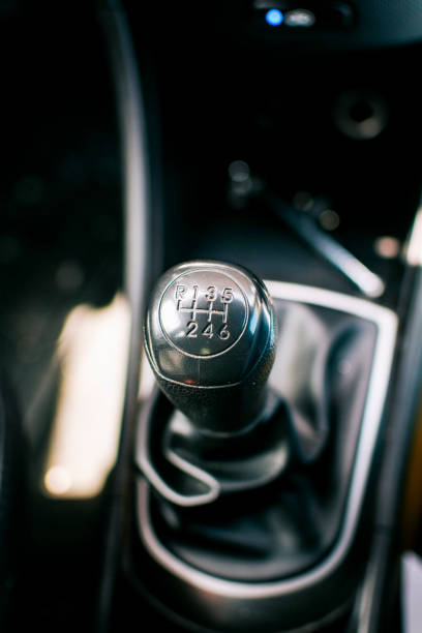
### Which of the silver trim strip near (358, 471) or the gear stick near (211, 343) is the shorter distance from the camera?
In the depth comparison of the silver trim strip near (358, 471) and the gear stick near (211, 343), the closer one is the gear stick.

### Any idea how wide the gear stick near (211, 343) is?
From the image, the width of the gear stick near (211, 343) is estimated at 5.0 centimetres.

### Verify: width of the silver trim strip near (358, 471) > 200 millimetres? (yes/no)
no

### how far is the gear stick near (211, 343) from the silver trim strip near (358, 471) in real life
The segment joining the silver trim strip near (358, 471) and the gear stick near (211, 343) has a length of 16.0 centimetres.

